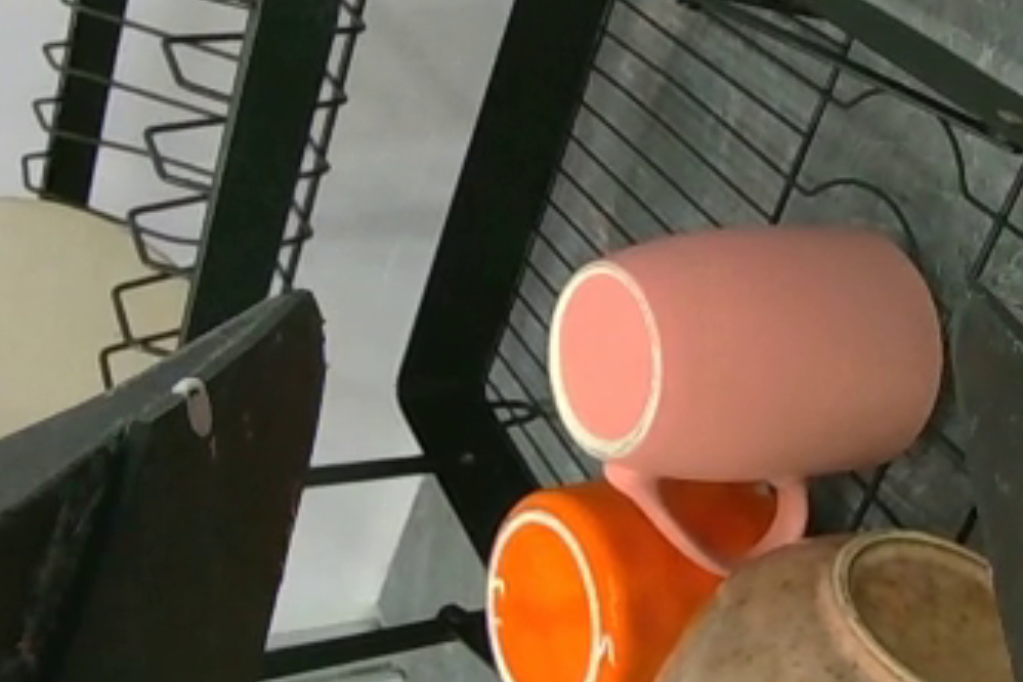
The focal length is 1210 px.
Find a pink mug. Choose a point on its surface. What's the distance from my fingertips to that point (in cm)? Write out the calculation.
Where the fingertips would meet: at (636, 318), depth ≈ 14.9 cm
Pink mug: at (726, 354), depth ≈ 33.9 cm
Ahead = object depth - fingertip depth = 33.9 - 14.9 = 19.0 cm
Right of the fingertips ≈ 2.3 cm
Down from the fingertips ≈ 3.4 cm
Straight-line distance = sqrt(ahead^2 + right^2 + down^2) = sqrt(19.0^2 + 2.3^2 + 3.4^2) = 19.4 cm
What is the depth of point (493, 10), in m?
0.610
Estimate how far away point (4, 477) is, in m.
0.089
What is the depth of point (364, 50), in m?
0.589
